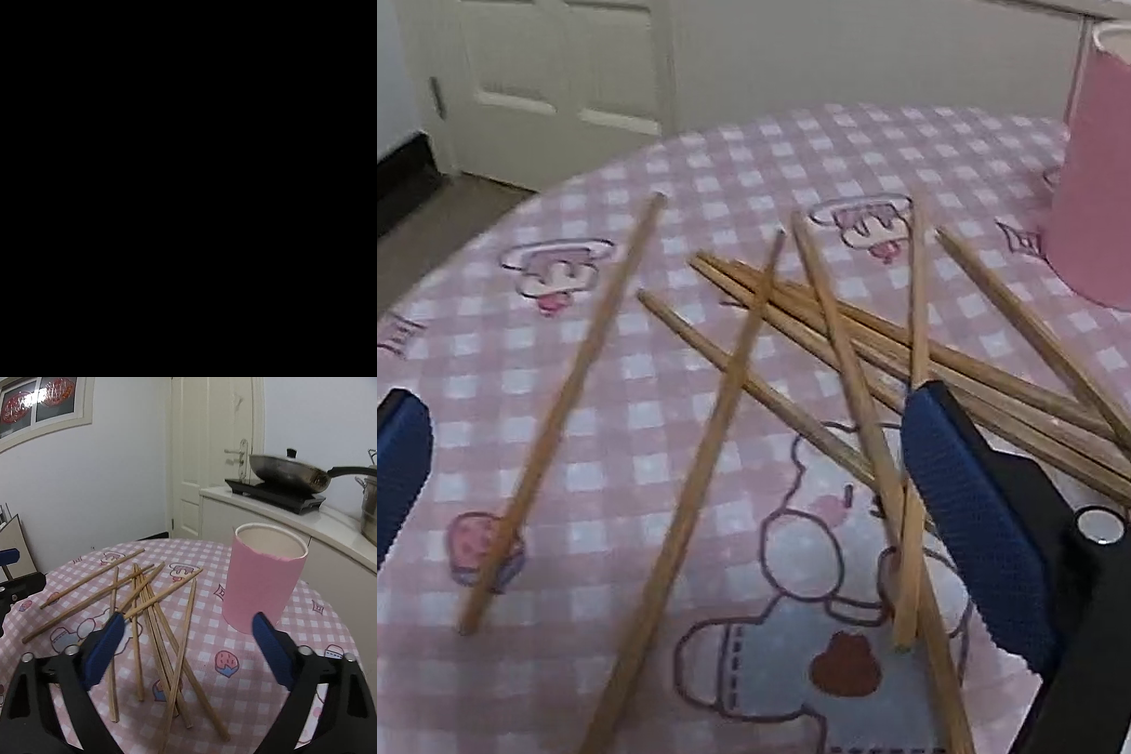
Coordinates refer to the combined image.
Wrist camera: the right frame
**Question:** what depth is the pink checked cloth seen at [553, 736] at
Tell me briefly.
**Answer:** The depth is 0.166 meters.

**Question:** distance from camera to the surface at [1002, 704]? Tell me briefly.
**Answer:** I'd estimate 0.173 meters.

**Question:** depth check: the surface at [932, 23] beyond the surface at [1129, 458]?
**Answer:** Yes.

